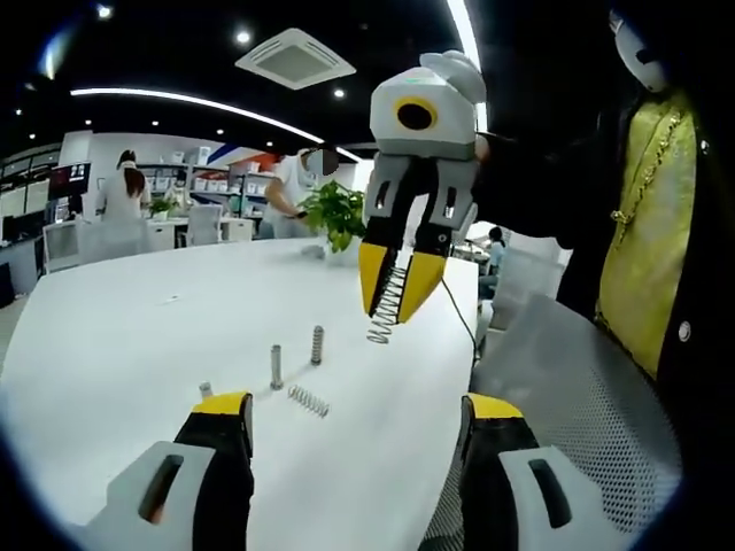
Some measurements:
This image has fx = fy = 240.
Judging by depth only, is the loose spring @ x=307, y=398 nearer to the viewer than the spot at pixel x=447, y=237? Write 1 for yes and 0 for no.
0
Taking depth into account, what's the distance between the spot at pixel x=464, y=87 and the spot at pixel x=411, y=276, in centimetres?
13.9 centimetres
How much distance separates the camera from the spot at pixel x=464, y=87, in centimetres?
11.3 centimetres
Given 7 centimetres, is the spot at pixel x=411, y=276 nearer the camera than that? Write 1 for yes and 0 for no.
0
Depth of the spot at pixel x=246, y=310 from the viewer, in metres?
0.453 metres
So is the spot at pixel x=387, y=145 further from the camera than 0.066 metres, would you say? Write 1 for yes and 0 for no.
1
